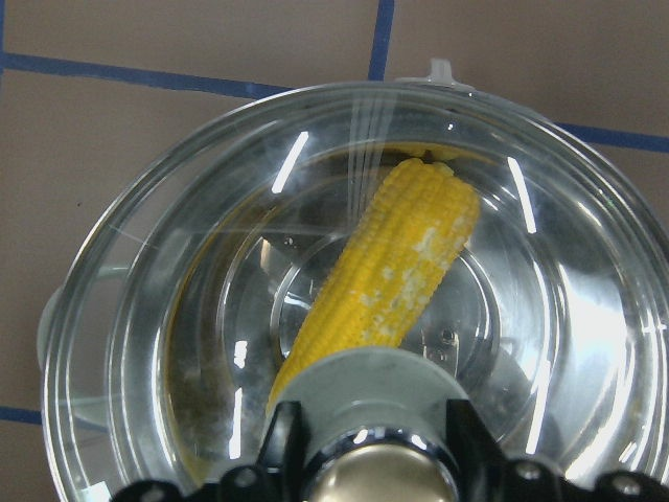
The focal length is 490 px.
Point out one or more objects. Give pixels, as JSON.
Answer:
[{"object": "clear glass lid", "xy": [158, 313]}]

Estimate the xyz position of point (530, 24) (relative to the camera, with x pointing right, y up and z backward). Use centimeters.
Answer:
(12.1, 14.2, -30.4)

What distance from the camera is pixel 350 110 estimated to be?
190 millimetres

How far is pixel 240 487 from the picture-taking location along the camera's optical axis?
0.106 meters

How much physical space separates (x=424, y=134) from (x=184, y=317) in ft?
0.438

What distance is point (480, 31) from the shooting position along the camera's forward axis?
1.000 ft

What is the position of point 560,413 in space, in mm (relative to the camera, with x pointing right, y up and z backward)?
(116, -84, -252)

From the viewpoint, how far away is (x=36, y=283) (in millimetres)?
325

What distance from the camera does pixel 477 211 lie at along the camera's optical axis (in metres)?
0.237

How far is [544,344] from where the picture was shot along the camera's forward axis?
0.887 feet

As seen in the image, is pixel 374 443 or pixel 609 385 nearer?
pixel 374 443

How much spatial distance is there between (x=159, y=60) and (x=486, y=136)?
22.1cm

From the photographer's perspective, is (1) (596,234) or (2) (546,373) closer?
(1) (596,234)

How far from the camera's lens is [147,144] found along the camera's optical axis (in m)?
0.314

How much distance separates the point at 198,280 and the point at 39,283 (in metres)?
0.170

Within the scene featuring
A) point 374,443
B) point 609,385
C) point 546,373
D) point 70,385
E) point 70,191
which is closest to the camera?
point 374,443

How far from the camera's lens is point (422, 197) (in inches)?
8.90

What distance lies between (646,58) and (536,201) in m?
0.177
